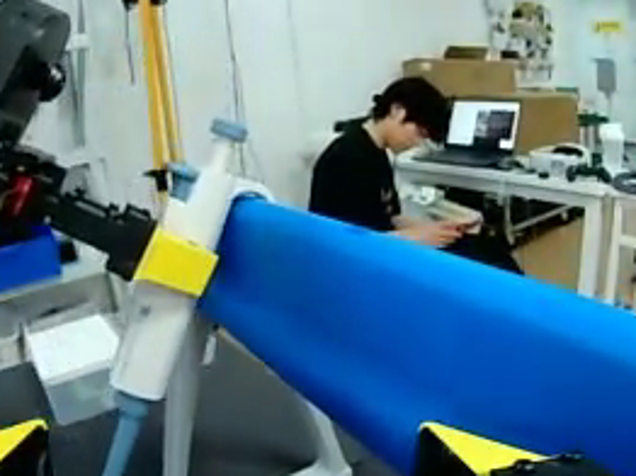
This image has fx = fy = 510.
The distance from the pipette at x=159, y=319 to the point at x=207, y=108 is 2.4 metres.
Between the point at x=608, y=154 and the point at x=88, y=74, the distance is 2.0 metres.
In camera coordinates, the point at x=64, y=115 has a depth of 2.0 metres.
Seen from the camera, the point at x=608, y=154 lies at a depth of 1.6 metres.
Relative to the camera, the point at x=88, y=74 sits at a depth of 1.9 metres.
